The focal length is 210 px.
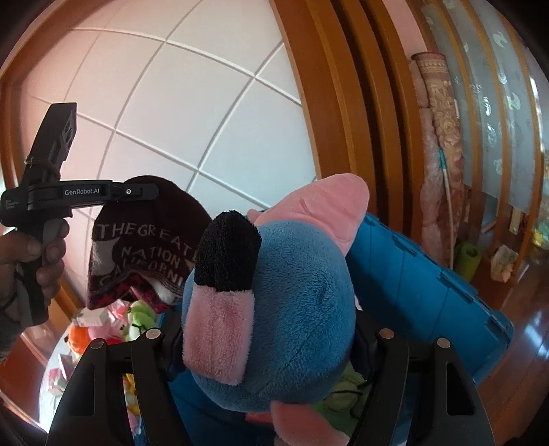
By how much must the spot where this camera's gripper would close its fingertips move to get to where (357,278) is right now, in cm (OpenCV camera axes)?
(21.0, 7.3, 34.9)

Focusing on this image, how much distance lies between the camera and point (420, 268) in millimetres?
248

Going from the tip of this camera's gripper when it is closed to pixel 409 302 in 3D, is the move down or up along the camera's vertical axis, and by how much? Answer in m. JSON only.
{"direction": "down", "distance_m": 0.075}

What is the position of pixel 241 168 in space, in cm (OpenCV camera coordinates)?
(-11.1, -24.9, 77.2)

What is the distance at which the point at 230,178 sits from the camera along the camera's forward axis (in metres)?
0.781

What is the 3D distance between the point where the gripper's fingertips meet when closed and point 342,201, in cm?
8.0

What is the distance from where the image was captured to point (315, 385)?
6.8cm

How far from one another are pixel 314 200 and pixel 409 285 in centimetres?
25.9

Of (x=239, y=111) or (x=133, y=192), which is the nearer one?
(x=133, y=192)

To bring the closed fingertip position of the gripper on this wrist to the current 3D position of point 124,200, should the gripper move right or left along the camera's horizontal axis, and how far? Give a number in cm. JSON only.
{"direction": "left", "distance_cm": 14.1}

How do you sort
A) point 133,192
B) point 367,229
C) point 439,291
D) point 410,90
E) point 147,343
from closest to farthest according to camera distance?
point 147,343 → point 133,192 → point 439,291 → point 367,229 → point 410,90

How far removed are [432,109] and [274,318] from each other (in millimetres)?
1106

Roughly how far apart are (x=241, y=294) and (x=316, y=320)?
1.19 inches

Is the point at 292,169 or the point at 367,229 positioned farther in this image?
the point at 292,169

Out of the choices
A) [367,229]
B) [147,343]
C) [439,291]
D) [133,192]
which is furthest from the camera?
[367,229]

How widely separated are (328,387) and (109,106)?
3.394 feet

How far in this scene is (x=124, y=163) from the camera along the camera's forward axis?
67.9cm

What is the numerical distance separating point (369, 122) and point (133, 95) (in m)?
0.913

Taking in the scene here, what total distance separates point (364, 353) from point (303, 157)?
0.801 m

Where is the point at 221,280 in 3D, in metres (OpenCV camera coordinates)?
(-0.017, 0.016, 0.069)

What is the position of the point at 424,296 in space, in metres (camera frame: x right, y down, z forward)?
(0.226, 0.092, 0.241)

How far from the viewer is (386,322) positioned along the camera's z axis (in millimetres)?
355

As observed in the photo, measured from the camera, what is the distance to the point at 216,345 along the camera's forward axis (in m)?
0.063

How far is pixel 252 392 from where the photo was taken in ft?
0.221

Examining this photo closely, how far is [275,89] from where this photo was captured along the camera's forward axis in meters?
0.659

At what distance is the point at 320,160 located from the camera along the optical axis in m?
0.685
